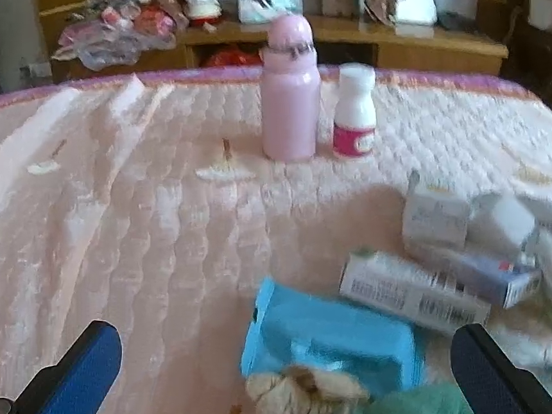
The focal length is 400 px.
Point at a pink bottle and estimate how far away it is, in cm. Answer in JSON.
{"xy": [289, 85], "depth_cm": 40.3}
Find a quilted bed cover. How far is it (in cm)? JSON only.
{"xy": [68, 207], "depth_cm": 39.4}
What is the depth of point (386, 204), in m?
0.39
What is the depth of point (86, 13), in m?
1.32
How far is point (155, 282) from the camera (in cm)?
31.1
